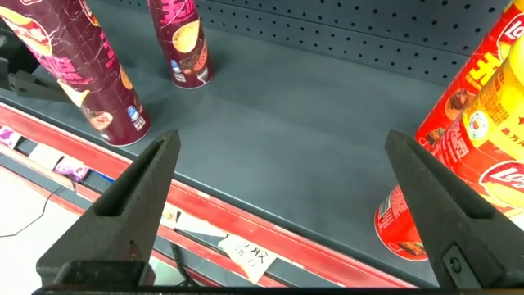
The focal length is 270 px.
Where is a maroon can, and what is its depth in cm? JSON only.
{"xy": [55, 25], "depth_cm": 21.0}
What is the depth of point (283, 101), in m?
0.37
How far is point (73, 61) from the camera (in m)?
0.23
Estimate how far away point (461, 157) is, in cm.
15.3
